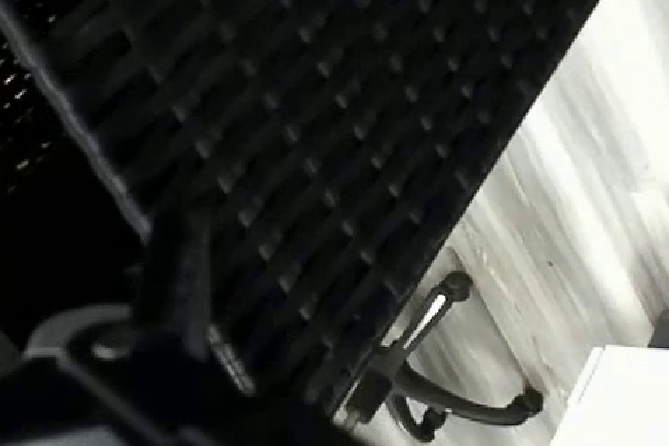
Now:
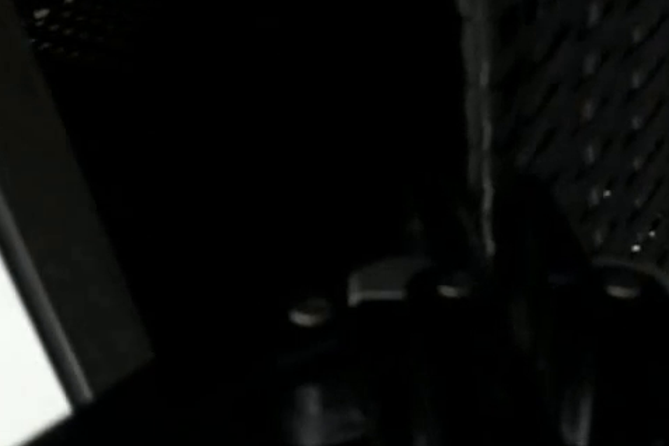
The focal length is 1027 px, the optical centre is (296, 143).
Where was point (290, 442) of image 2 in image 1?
on the gripper
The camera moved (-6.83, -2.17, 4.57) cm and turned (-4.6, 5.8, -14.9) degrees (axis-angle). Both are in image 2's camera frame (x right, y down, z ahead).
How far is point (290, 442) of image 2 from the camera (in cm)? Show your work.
Match in image 1: it moves with the camera, so can't triangulate
Depth ≈ 11.9 cm
